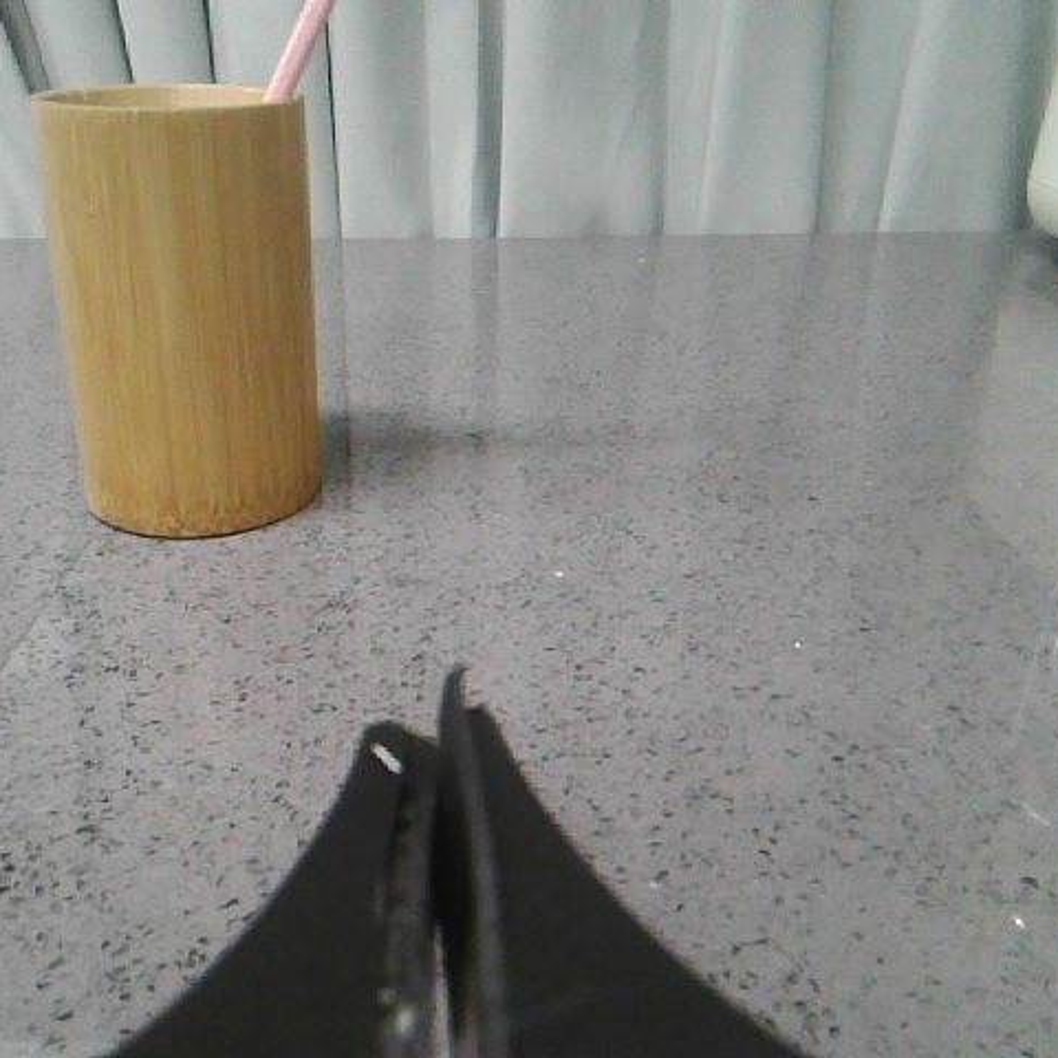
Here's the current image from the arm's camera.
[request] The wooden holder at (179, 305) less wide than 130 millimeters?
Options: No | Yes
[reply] Yes
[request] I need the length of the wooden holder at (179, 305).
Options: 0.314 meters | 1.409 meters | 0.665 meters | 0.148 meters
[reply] 0.148 meters
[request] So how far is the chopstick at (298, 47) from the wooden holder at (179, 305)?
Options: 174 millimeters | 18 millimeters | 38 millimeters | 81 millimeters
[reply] 81 millimeters
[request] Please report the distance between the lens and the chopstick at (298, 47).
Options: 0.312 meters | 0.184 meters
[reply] 0.312 meters
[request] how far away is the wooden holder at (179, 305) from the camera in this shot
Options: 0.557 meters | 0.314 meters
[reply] 0.314 meters
